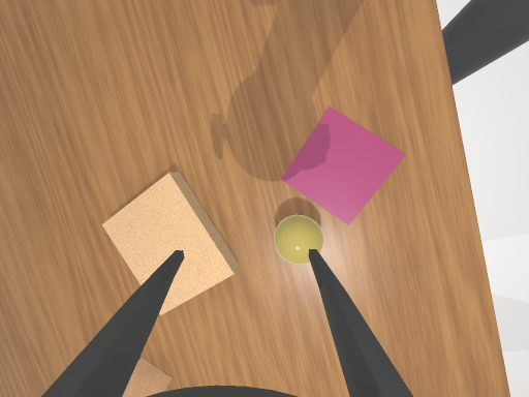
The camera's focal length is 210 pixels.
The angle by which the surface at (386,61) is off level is 0 deg.
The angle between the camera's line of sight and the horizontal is 76 deg.
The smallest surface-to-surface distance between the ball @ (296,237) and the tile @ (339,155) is 2.1 cm.
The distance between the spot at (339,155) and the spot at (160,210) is 23.7 cm.
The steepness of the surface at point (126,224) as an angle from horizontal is 0 deg.
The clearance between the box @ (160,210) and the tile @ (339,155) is 11.3 cm.
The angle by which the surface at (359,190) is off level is 0 deg.
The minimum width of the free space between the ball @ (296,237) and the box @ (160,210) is 6.8 cm.
